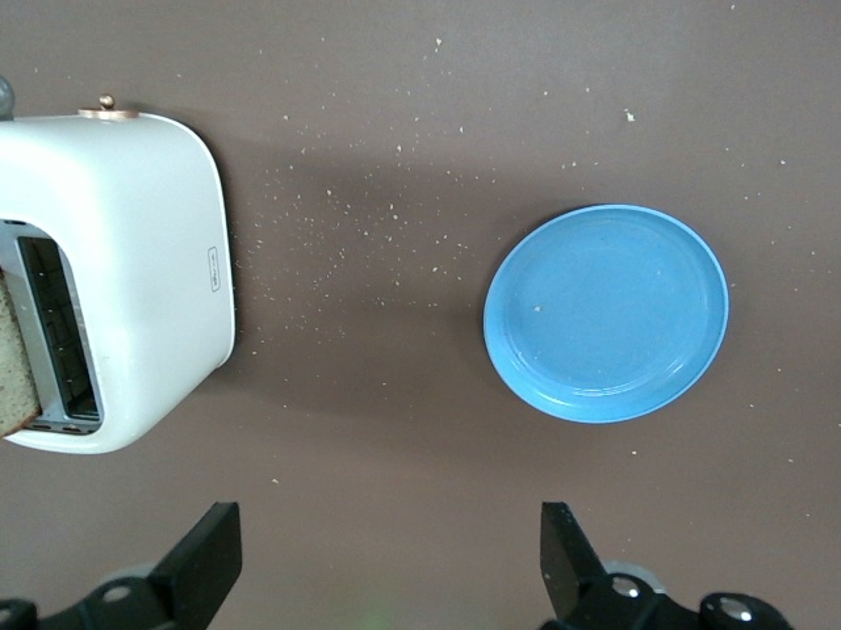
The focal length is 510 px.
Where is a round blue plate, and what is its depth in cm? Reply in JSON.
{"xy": [606, 311], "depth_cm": 43.9}
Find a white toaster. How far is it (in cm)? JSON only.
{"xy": [132, 263], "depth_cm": 31.8}
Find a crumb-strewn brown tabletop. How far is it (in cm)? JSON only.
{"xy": [393, 118], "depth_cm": 40.1}
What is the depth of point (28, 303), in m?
0.317
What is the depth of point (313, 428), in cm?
52.8
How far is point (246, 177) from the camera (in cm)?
43.1
